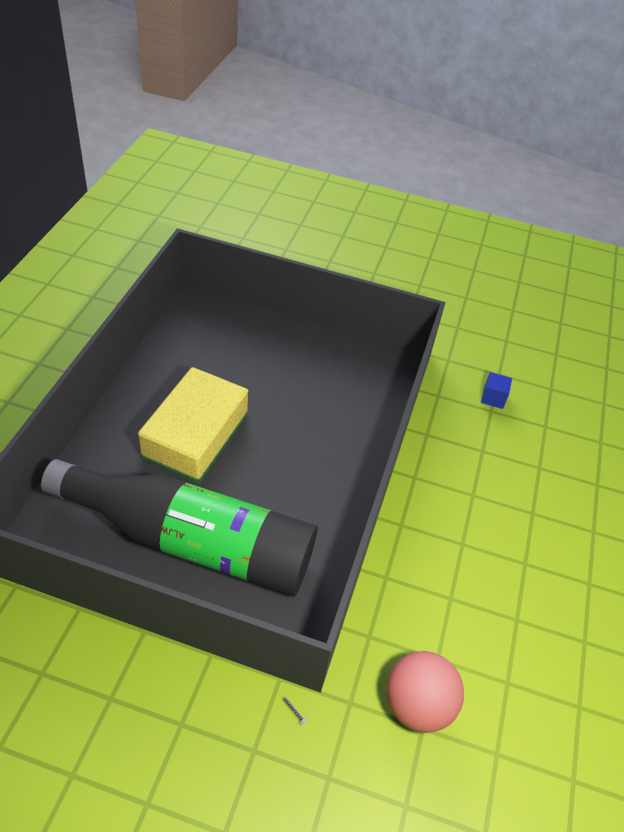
Does the spot at pixel (200, 579) fall at a range of less than 10 inches from the camera?

no

I need to know if the bottle at (194, 524) is closer than 40 inches to the camera.

yes

How much distance separates the camera from the sponge at (193, 424), in inches?

In this image, the depth of the sponge at (193, 424) is roughly 27.3 inches.

Tell me the distance from the viewpoint to the ball at (425, 691). In inches, please.

The ball at (425, 691) has a depth from the camera of 21.1 inches.

Please report the distance between the lens and the spot at pixel (23, 570). In inches, please.

Along the camera's viewing axis, the spot at pixel (23, 570) is 23.6 inches out.

Can you tell me which is farther away, the cube at (496, 390) or the spot at pixel (452, 201)?

Of the pair the cube at (496, 390) and the spot at pixel (452, 201), the one farther out is the spot at pixel (452, 201).

